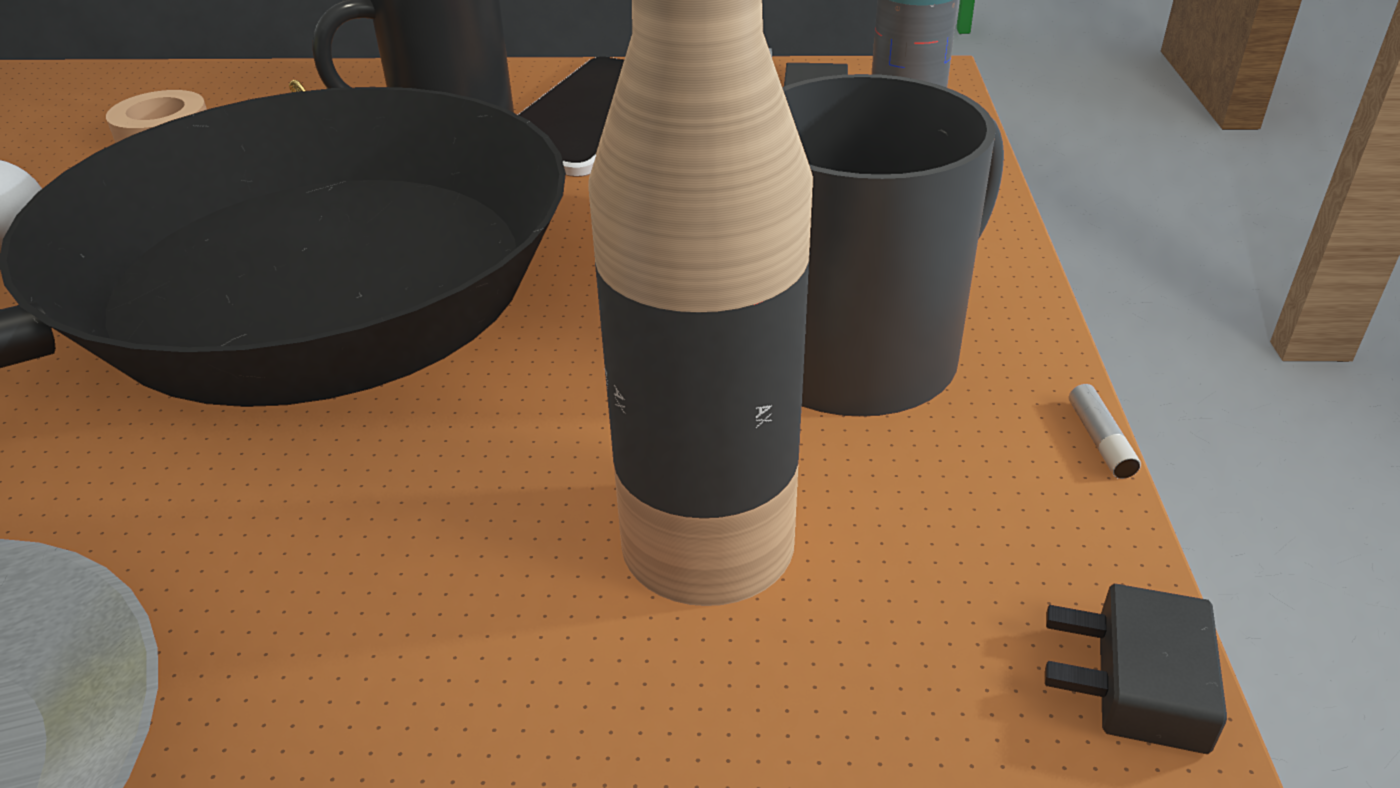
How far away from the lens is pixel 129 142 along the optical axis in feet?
1.753

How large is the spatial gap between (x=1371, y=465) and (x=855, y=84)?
138.5 centimetres

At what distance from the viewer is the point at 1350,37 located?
2725mm

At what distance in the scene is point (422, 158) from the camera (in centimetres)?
57.8

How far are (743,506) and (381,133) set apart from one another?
1.170 ft

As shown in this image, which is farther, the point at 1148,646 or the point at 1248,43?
the point at 1248,43

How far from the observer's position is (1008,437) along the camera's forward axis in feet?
1.365

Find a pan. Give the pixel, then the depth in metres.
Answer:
[284, 243], 0.533 metres

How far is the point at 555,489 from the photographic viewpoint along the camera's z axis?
1.306 feet

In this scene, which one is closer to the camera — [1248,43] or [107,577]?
[107,577]

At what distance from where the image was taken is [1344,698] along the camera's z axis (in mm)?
1200

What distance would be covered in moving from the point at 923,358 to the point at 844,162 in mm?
94

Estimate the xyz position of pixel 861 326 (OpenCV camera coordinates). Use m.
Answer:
(0.060, -0.025, 0.401)

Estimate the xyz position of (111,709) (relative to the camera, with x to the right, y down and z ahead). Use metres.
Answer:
(-0.166, 0.089, 0.307)

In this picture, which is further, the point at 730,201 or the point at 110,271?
the point at 110,271

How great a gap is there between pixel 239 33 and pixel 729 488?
2.681ft

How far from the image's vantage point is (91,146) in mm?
633

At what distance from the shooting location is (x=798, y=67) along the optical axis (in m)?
0.616

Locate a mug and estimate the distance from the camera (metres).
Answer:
(427,46), 0.592 metres
